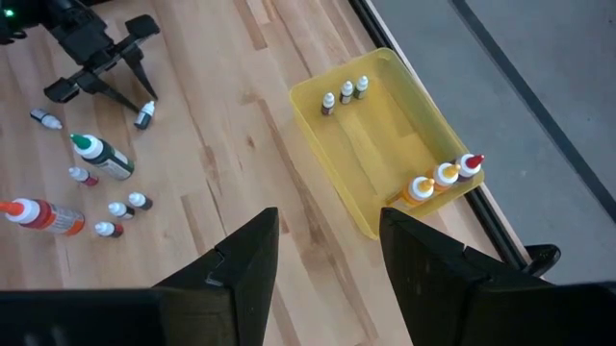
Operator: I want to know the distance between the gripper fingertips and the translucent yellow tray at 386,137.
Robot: Approximately 0.430 m.
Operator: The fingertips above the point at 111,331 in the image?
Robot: Yes.
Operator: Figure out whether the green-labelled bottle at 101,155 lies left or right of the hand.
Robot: The answer is left.
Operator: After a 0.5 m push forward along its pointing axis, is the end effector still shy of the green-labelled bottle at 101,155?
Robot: No
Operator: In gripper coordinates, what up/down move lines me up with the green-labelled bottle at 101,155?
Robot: Move 0.066 m down.
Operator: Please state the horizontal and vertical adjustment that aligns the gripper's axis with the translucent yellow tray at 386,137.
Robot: You'd move 0.120 m right and 0.075 m down.
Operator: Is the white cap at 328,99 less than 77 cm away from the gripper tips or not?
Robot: Yes
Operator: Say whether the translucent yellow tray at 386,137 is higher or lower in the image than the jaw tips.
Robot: In the image, the translucent yellow tray at 386,137 appears higher than the jaw tips.
